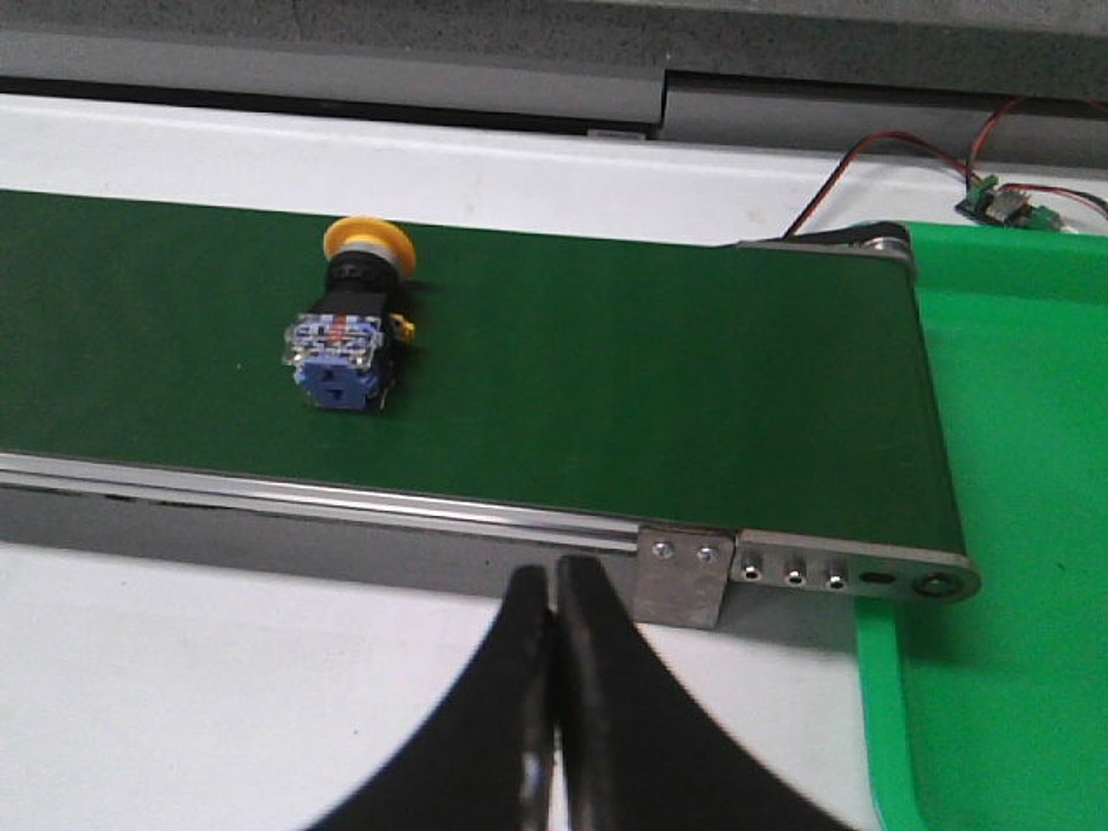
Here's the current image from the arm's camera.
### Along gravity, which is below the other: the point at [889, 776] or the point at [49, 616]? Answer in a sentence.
The point at [49, 616] is lower.

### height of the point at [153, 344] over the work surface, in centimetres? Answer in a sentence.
It's 6.9 cm up.

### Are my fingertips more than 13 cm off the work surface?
Yes.

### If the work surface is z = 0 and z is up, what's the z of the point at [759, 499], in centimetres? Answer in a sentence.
It's 6.9 cm up.

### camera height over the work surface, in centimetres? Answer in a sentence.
The camera is at 32.5 cm.

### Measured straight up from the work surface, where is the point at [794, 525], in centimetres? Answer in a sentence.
It's 7.0 cm up.

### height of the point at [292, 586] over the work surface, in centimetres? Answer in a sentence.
Its height is 0.0 cm.

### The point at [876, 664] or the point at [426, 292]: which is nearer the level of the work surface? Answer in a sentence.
The point at [876, 664] is lower.

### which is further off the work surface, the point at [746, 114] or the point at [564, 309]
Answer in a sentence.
It's the point at [564, 309].

